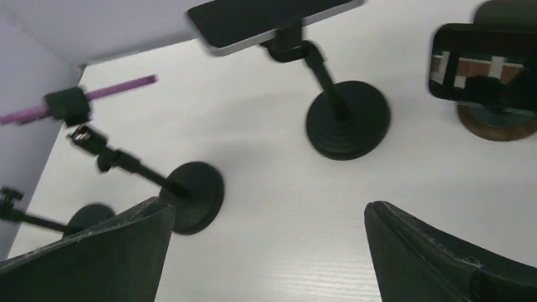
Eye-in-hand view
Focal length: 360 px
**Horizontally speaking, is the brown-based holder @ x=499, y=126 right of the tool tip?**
yes

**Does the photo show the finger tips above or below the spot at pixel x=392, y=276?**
above

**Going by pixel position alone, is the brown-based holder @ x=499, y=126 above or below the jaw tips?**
above

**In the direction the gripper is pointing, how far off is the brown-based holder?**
about 19.2 centimetres

